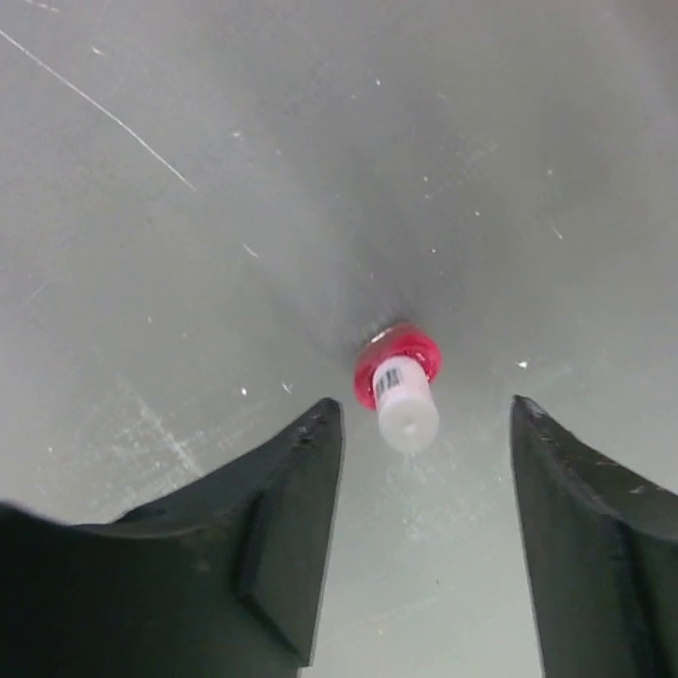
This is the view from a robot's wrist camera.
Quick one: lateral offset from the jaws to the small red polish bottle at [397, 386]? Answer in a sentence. The side offset from the fingertips to the small red polish bottle at [397, 386] works out to 0.007m to the left.
